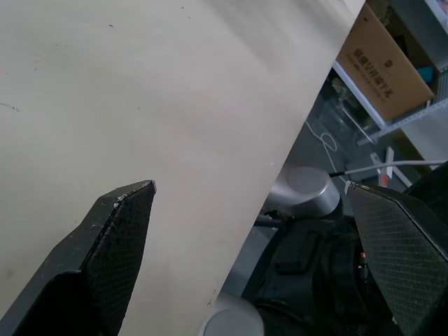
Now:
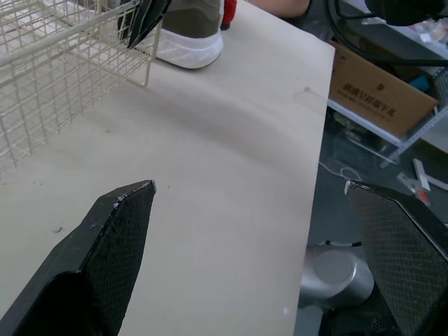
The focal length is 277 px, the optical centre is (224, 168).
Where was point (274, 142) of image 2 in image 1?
[295, 27]
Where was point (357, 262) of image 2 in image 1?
[328, 183]
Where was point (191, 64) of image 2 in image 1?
out of view
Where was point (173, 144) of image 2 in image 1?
out of view
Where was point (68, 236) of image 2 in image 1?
on the gripper
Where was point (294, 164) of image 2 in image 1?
[309, 55]
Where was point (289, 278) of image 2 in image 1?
[281, 139]
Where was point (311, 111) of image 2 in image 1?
[336, 22]
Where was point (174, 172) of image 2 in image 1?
out of view
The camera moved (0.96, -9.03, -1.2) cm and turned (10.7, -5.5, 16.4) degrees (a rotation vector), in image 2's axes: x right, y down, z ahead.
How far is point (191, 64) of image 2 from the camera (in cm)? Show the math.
Match in image 1: out of view, so can't triangulate
Depth ≈ 36.3 cm
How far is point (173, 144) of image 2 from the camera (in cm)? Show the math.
Match in image 1: out of view, so can't triangulate
Depth ≈ 28.2 cm
